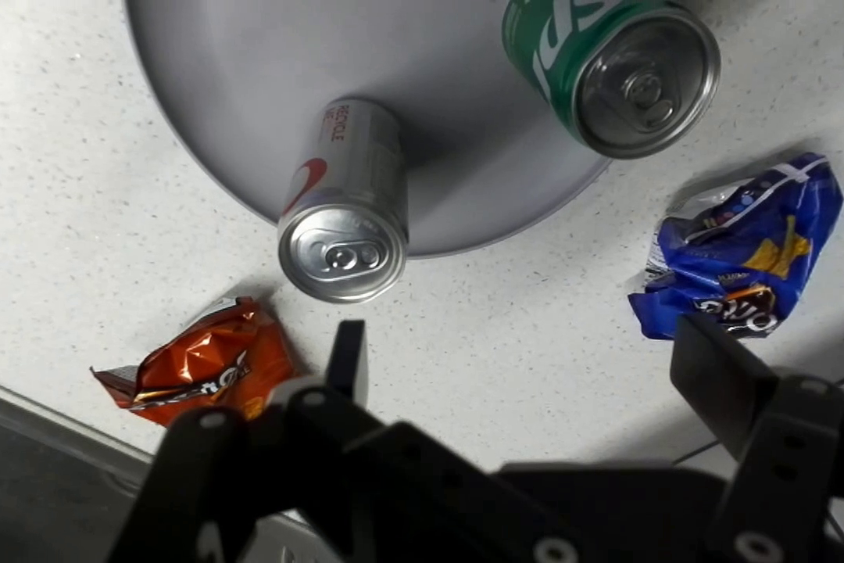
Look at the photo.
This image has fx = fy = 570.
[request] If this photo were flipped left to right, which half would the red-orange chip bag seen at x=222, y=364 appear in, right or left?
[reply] Right
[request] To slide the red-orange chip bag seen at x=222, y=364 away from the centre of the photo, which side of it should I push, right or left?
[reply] Right
